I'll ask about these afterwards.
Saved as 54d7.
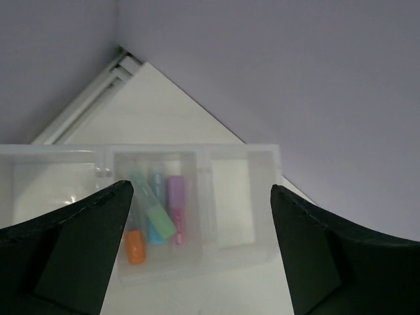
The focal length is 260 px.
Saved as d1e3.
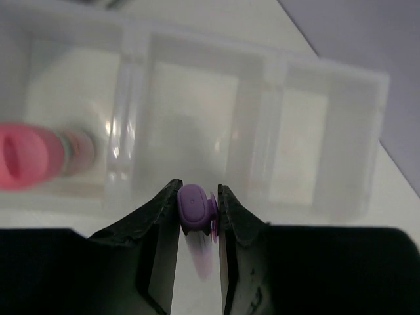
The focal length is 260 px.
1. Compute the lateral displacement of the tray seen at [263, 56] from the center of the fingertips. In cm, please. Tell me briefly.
Roughly 5.2cm right for the tray seen at [263, 56].
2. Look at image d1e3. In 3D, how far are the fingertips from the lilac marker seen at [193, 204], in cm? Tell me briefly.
The lilac marker seen at [193, 204] is 2.7cm away.
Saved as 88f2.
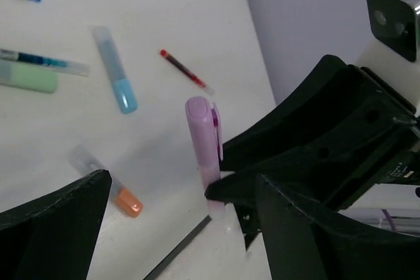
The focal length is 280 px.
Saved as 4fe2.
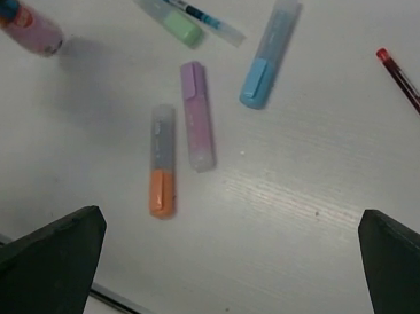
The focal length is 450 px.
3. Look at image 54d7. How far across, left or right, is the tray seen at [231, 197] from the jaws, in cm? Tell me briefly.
That's 4.0cm right.
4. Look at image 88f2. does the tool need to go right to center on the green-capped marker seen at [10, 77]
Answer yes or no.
no
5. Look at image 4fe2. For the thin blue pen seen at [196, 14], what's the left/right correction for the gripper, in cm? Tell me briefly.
Something like 5.1cm left.
